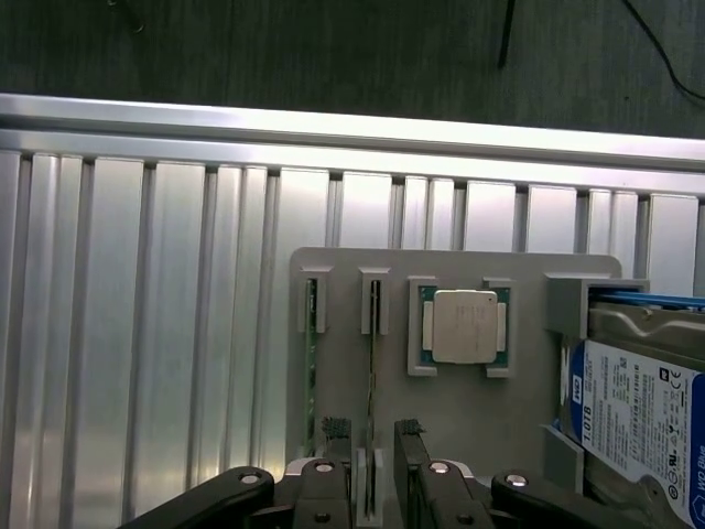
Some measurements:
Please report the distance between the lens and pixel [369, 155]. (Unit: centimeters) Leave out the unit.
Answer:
27.8
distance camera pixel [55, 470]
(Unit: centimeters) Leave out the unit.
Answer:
27.3
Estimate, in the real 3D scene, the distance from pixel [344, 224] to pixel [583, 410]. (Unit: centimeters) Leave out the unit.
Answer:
17.4
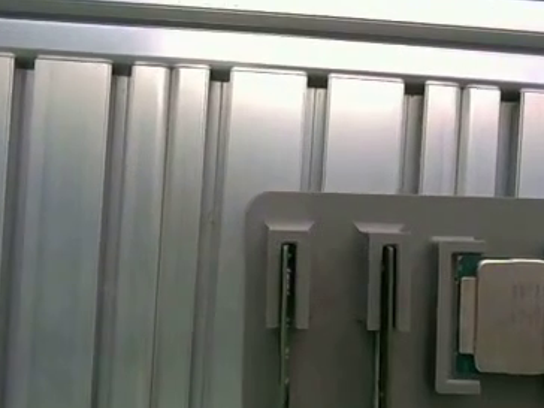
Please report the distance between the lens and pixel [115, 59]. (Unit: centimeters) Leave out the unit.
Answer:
24.2
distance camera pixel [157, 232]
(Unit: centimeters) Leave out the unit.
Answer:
24.0
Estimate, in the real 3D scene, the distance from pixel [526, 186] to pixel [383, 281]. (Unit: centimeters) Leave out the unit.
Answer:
8.0
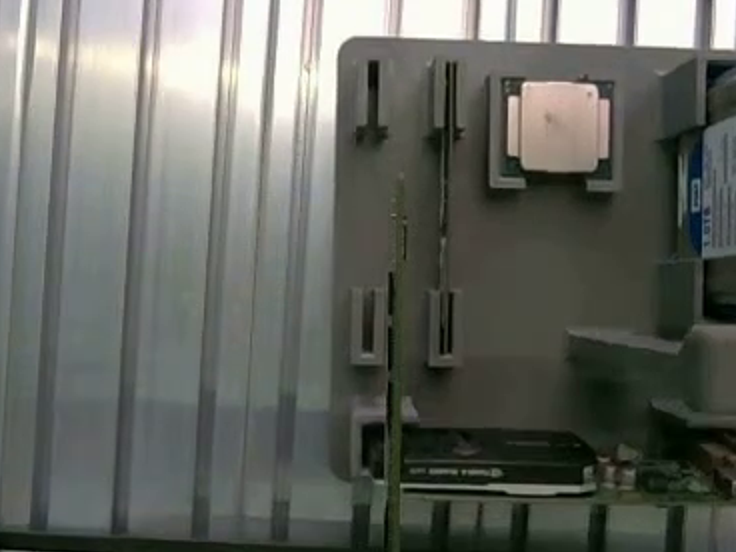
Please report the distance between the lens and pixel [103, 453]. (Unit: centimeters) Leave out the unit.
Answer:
38.2
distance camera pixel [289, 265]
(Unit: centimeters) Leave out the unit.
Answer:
39.0
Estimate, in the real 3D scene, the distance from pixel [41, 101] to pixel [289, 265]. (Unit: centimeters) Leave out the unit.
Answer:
14.7
